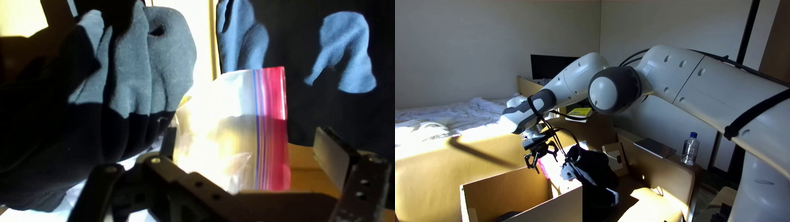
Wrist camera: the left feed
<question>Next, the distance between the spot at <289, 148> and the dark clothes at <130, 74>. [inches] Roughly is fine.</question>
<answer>13in</answer>
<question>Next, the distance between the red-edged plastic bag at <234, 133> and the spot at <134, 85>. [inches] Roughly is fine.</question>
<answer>3in</answer>
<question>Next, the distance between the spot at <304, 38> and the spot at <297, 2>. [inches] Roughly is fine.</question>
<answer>2in</answer>
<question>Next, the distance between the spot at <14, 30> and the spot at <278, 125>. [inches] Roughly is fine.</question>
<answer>25in</answer>
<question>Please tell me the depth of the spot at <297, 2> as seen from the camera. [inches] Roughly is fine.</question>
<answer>13in</answer>
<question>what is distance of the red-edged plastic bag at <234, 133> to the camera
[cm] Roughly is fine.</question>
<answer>19cm</answer>
